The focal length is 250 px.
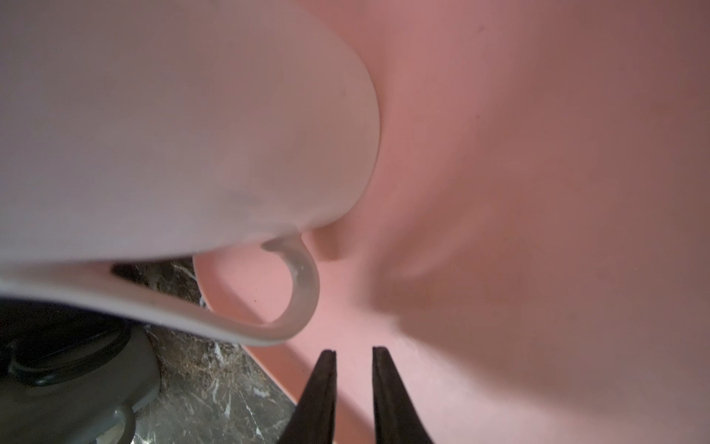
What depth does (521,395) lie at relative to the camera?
86mm

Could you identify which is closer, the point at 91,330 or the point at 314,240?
the point at 314,240

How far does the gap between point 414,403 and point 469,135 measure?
10.4 cm

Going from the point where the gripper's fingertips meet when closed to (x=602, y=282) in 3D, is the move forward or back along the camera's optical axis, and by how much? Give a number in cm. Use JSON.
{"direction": "back", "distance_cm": 2.3}

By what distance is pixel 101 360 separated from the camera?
21.1cm

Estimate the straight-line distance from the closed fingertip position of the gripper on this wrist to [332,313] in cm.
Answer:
3.1

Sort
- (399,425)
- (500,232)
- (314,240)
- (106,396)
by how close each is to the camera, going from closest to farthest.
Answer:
(399,425) → (500,232) → (314,240) → (106,396)

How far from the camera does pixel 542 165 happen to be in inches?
2.90

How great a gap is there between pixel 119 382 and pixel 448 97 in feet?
1.057

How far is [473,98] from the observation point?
0.080 meters

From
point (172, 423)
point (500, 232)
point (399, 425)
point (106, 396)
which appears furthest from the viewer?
point (172, 423)

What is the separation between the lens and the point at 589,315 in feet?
0.240

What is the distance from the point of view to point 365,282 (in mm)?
110

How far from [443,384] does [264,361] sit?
9.3 cm

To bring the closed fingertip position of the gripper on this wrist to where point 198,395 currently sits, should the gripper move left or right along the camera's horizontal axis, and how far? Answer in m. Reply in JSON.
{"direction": "left", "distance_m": 0.133}

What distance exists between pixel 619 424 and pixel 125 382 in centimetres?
32.8

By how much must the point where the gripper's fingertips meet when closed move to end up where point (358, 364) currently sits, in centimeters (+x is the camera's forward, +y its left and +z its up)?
(2.4, -0.3, -1.4)

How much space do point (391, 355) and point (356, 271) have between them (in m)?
0.037

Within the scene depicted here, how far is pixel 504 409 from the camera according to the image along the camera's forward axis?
89 mm

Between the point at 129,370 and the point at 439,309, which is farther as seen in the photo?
the point at 129,370

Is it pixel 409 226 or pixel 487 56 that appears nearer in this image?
pixel 487 56

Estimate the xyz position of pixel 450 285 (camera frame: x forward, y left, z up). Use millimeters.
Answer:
(92, -36, -23)

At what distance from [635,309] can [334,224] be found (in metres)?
0.100

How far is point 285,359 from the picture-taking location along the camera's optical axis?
138 mm

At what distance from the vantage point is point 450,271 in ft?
0.299

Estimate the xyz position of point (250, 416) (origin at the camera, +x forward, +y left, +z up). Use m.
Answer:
(0.176, 0.074, -0.131)

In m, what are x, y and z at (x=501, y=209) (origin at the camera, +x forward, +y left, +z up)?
(0.081, -0.048, 0.003)
